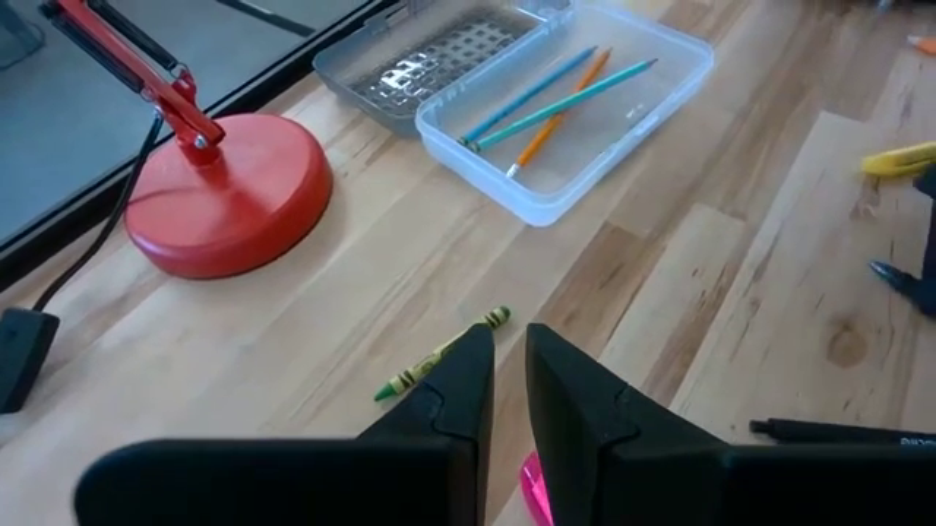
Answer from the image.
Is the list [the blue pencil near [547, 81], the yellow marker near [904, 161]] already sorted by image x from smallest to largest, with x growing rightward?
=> Yes.
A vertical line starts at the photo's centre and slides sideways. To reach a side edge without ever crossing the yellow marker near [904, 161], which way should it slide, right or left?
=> Left.
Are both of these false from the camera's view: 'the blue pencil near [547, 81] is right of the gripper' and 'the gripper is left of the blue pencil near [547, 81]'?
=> No.
